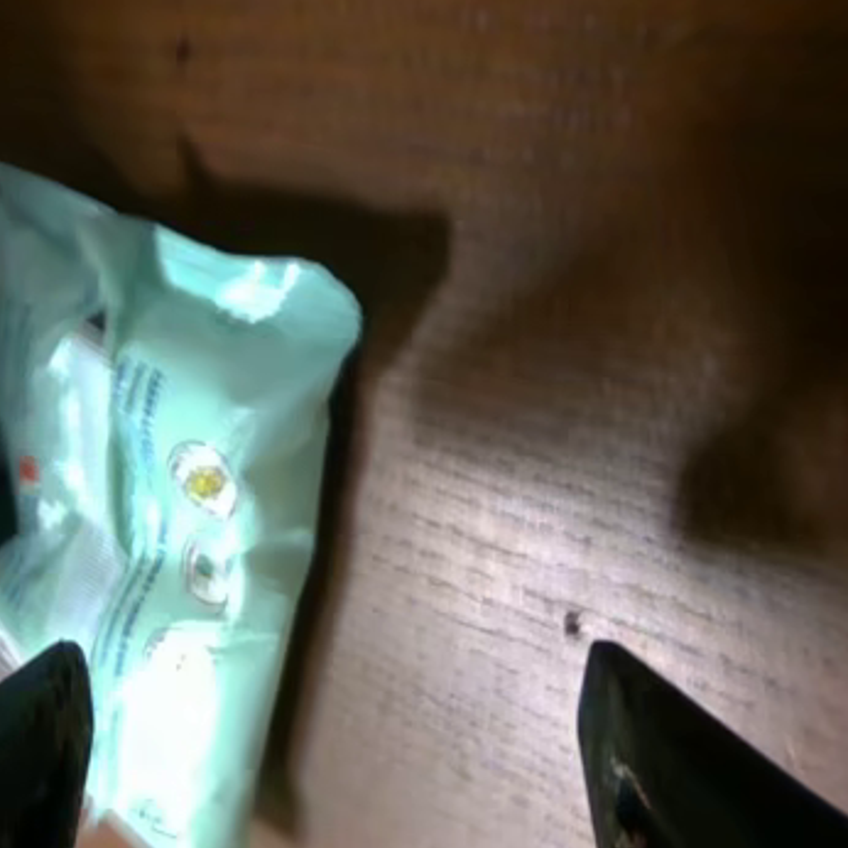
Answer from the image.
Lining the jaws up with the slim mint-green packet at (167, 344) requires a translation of 2.5cm left and 3.1cm up.
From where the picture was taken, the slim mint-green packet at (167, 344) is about 12.3cm away.
